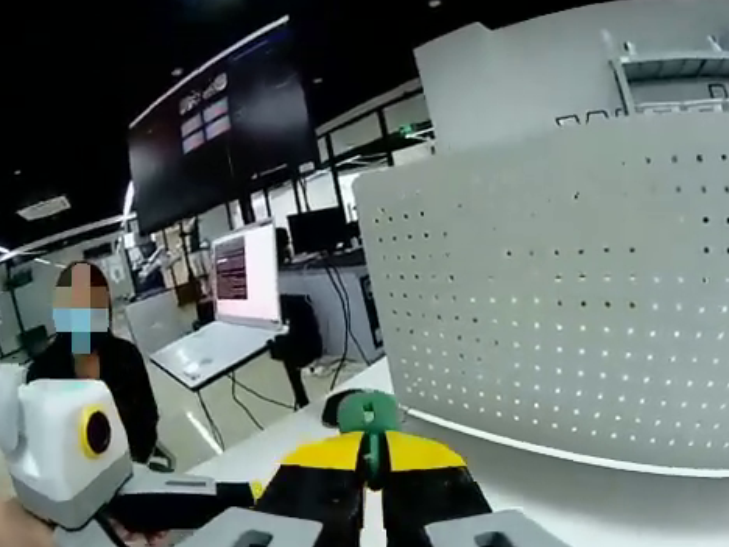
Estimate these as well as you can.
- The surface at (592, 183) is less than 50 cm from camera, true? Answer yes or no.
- Yes
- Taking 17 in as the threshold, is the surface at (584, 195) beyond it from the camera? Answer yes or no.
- No
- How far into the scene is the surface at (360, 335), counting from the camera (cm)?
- 249.6 cm
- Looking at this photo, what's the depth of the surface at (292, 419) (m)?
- 0.542 m
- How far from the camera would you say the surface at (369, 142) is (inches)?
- 160.5 in
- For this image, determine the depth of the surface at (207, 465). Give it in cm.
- 42.5 cm
